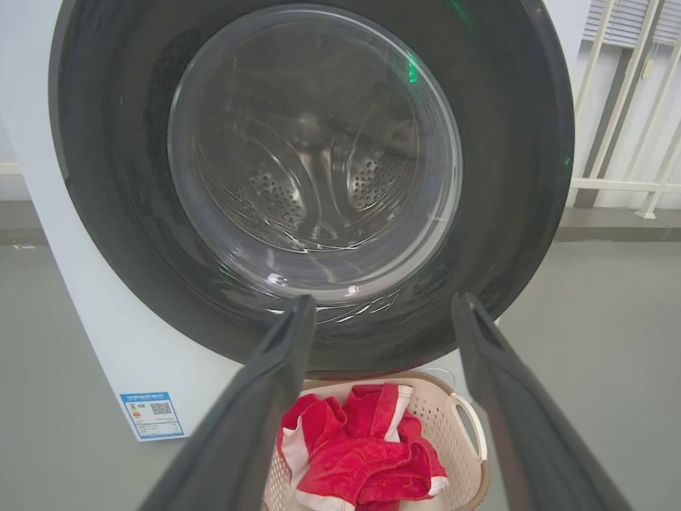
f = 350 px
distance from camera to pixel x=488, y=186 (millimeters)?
380 millimeters
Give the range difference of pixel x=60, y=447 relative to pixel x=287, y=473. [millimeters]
99 millimeters
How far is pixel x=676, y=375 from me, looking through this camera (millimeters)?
734 millimeters
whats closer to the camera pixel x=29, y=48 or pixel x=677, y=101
pixel x=29, y=48
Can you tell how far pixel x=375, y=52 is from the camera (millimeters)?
359 millimeters
